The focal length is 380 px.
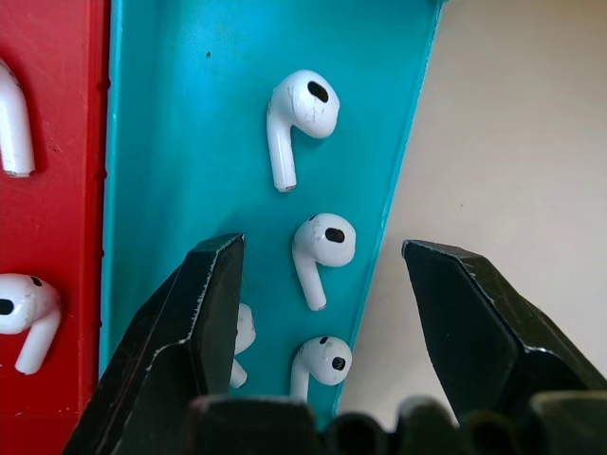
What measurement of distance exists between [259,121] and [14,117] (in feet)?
0.178

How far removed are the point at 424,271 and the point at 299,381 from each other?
52mm

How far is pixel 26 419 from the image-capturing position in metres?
0.104

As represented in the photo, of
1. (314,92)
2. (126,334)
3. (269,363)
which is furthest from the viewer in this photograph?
(269,363)

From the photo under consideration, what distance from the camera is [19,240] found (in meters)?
0.091

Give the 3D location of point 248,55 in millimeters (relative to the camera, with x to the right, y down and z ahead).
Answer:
(-13, -43, 94)

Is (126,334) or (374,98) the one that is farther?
(374,98)

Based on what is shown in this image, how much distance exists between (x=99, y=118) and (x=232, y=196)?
0.037 metres

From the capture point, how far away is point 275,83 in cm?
9.7

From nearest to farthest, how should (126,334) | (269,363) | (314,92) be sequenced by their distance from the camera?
(126,334) < (314,92) < (269,363)

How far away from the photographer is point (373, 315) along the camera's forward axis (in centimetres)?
11.5

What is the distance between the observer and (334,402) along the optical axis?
12.3 centimetres

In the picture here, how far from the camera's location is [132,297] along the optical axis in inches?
3.80

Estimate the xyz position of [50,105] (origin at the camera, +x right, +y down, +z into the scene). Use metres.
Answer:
(-0.057, -0.028, 0.085)

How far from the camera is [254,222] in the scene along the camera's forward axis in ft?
0.346

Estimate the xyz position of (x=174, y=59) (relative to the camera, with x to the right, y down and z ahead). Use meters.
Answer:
(-0.030, -0.040, 0.090)

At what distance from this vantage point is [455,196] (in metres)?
0.111

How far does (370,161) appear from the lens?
10.9 cm

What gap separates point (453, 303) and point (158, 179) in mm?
75

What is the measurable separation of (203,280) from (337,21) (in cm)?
7.4

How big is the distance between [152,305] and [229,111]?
53mm
